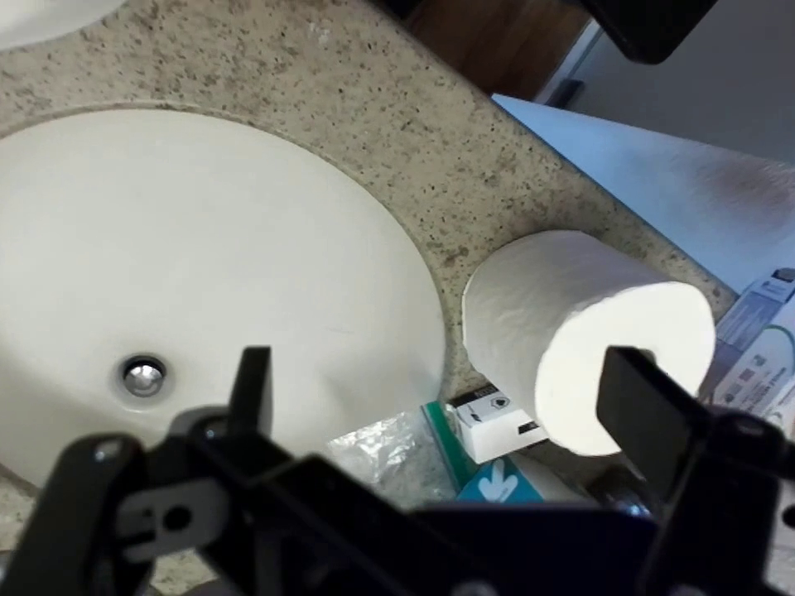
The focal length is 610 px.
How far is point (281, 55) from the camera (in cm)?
38.2
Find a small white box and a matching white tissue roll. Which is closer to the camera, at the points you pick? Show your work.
Small white box: pixel (493, 425), depth ≈ 49.5 cm
Matching white tissue roll: pixel (563, 299), depth ≈ 39.0 cm
Depths: 39.0 < 49.5
Answer: matching white tissue roll
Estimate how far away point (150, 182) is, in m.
0.439
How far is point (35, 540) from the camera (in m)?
0.087
